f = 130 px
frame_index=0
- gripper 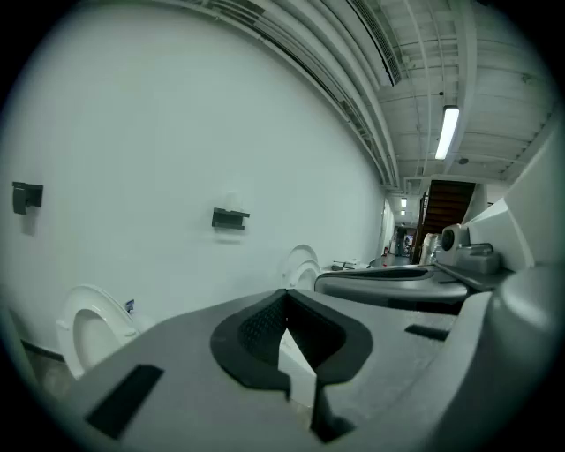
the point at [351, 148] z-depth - 165.1 cm
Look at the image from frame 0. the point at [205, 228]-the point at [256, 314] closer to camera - The point at [256, 314]
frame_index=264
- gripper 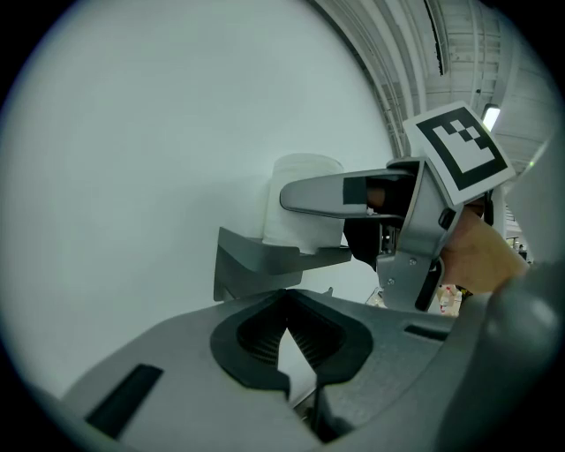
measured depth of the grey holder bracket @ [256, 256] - 8.4 cm
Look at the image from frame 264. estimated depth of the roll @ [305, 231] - 12.7 cm
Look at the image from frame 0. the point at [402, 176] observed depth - 248.2 cm
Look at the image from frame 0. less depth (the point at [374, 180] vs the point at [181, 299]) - The point at [181, 299]
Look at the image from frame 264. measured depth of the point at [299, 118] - 21.7 cm
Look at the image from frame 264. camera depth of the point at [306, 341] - 8.2 cm
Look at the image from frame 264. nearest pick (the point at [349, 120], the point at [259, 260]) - The point at [259, 260]
